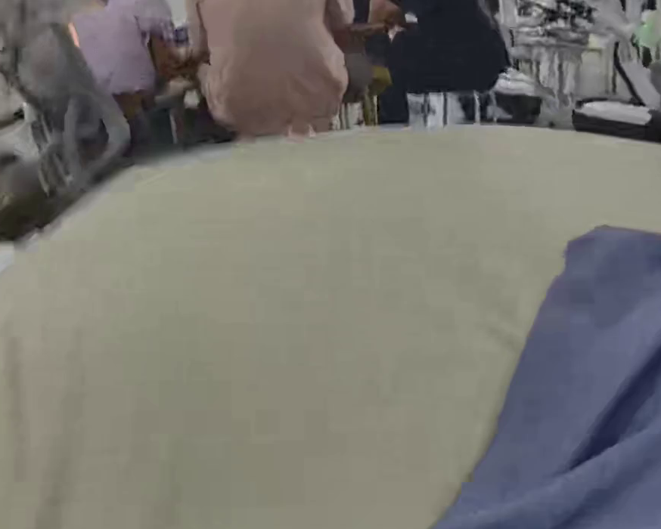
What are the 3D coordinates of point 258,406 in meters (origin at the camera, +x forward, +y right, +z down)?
(0.245, -0.044, 0.084)

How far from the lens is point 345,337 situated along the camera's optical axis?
11.61 inches

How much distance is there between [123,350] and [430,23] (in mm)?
1833

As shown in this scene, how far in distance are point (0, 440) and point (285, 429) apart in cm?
23.1

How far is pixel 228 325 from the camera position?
1.083 feet

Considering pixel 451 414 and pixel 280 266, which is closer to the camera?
pixel 451 414

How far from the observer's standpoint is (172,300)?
38.2 cm

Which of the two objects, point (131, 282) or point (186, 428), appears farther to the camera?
point (131, 282)

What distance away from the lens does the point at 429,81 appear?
1839 millimetres

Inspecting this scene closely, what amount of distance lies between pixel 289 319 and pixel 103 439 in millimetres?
160

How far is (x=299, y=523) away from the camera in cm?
17.2

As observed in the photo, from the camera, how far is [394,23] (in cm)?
165.5

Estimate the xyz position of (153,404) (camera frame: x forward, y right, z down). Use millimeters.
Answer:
(259, -118, 88)

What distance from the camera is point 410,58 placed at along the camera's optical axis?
179.7cm

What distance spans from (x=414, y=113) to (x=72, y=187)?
156.3cm

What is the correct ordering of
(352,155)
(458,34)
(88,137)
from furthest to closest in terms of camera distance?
(458,34), (88,137), (352,155)

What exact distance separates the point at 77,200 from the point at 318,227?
136.6cm

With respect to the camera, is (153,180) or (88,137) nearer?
(153,180)

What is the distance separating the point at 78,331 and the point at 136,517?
0.799 feet

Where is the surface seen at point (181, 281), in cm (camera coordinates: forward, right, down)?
(41.3, -14.6, 1.2)

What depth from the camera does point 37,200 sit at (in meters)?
1.72

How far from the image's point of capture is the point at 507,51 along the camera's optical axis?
1.68 m

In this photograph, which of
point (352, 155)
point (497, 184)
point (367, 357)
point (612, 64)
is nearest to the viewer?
point (367, 357)
